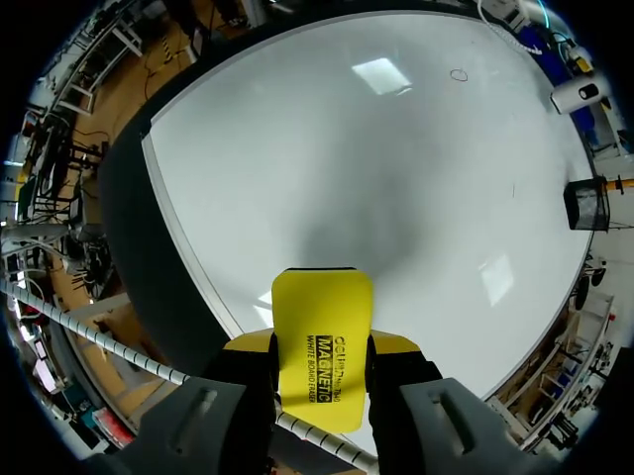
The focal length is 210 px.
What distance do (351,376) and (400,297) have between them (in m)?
0.101

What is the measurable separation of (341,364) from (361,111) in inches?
7.75

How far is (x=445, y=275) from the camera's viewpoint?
168mm

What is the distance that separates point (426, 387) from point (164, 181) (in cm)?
25.9

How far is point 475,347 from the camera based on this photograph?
170 mm

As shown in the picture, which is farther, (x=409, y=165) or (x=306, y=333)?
(x=409, y=165)

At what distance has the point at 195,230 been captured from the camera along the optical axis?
0.558ft

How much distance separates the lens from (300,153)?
0.166m

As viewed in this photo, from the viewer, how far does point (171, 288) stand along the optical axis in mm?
175

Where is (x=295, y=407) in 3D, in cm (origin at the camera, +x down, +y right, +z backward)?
(8.8, -1.4, -8.5)

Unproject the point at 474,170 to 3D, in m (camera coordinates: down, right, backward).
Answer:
(-0.073, 0.155, -0.163)

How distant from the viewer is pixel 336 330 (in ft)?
0.290

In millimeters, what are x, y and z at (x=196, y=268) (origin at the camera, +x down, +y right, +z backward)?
(25, -119, -172)

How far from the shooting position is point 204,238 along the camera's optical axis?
17.0 cm

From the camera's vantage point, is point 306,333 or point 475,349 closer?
point 306,333

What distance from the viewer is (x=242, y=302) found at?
0.172 metres

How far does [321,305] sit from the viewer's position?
0.090 meters

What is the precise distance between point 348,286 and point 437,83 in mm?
244

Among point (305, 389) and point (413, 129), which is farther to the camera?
point (413, 129)

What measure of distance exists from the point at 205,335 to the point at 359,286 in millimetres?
179

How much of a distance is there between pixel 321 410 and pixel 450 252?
16.5 centimetres
